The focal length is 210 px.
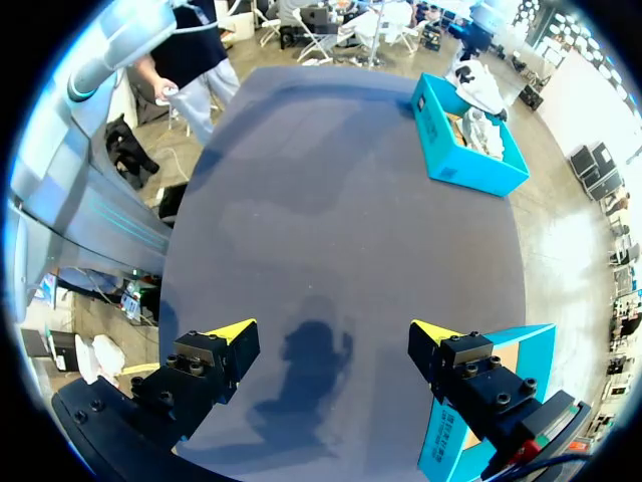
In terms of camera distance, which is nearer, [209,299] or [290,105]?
[209,299]

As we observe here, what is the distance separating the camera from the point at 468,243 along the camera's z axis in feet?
1.50

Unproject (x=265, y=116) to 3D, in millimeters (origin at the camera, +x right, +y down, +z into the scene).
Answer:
(-214, -397, 533)

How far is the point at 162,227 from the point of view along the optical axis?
0.66m

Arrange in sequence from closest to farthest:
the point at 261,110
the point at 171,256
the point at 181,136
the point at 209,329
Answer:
the point at 209,329 < the point at 171,256 < the point at 261,110 < the point at 181,136

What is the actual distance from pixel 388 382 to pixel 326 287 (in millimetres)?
237

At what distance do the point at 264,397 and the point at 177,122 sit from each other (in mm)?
2535

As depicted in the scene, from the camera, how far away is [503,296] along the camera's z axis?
0.42 m

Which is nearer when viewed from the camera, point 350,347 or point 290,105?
point 350,347

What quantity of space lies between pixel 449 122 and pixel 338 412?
3.028 ft

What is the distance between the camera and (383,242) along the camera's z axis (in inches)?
17.36

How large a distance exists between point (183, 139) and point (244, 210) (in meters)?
1.81

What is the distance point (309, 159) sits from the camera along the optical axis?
1.610 feet

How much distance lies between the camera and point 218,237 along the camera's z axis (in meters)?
0.42

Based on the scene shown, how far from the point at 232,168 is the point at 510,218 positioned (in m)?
0.83

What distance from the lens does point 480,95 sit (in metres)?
0.30

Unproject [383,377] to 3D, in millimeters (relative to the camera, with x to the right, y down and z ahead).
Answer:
(98, 261, 360)

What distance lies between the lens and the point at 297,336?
0.38m

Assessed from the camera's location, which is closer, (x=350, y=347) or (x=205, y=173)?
(x=350, y=347)

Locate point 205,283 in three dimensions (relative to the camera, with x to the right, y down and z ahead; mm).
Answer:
(-278, 78, 387)

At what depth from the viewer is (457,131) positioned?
0.57m

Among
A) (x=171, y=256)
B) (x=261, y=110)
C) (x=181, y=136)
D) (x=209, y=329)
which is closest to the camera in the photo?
(x=209, y=329)

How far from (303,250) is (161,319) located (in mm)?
390
